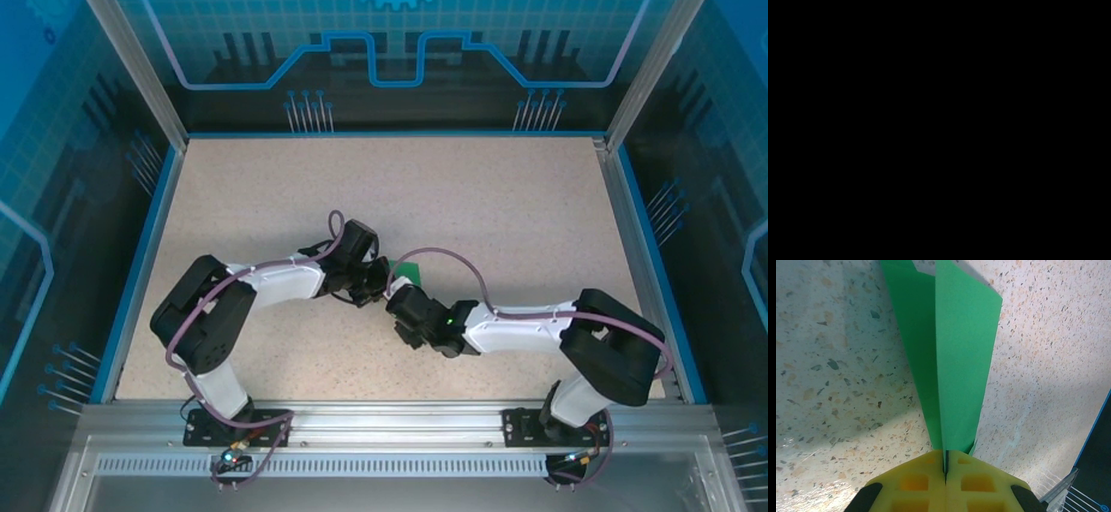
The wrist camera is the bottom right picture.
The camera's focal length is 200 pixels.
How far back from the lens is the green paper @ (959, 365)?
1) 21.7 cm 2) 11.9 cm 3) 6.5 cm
2) 11.9 cm
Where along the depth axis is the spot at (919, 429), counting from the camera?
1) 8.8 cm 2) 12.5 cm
2) 12.5 cm
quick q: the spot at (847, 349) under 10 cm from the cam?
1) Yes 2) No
1) Yes
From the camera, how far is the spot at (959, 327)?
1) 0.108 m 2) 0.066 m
1) 0.108 m
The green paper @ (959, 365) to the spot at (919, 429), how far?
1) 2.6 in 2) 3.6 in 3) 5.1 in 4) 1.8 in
4) 1.8 in
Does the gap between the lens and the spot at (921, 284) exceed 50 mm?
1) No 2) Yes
2) Yes
